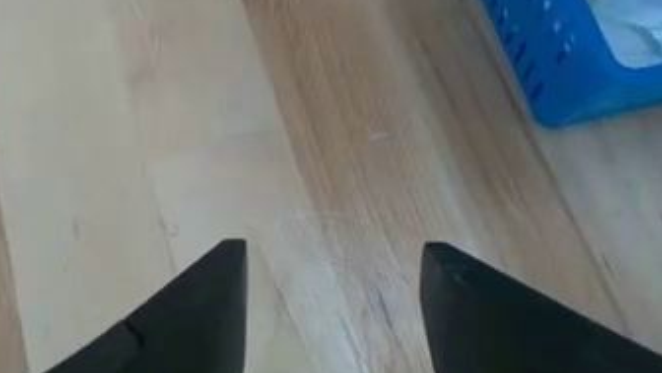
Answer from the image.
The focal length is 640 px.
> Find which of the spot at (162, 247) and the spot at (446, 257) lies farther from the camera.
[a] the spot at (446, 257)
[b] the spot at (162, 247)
b
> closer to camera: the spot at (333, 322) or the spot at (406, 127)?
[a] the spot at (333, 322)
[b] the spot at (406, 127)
a
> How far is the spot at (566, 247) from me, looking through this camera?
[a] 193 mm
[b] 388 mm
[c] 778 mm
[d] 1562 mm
a
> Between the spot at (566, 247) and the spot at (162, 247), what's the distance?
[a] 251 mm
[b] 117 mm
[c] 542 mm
b
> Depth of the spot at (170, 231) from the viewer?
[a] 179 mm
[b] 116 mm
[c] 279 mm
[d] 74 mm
a
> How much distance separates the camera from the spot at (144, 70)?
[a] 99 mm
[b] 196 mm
b
